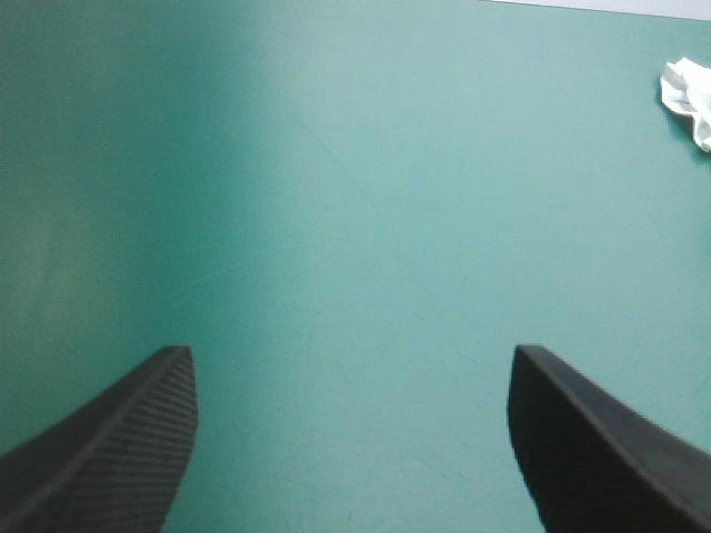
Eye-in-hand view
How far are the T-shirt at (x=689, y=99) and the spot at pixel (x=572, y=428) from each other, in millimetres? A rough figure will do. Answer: approx. 615 millimetres
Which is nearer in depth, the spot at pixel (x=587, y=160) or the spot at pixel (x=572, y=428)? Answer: the spot at pixel (x=572, y=428)
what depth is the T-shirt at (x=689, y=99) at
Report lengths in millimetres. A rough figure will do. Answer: approx. 585 millimetres
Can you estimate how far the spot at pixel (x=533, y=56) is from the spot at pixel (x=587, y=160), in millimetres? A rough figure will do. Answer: approx. 149 millimetres
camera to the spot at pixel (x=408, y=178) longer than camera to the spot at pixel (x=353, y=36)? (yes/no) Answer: no
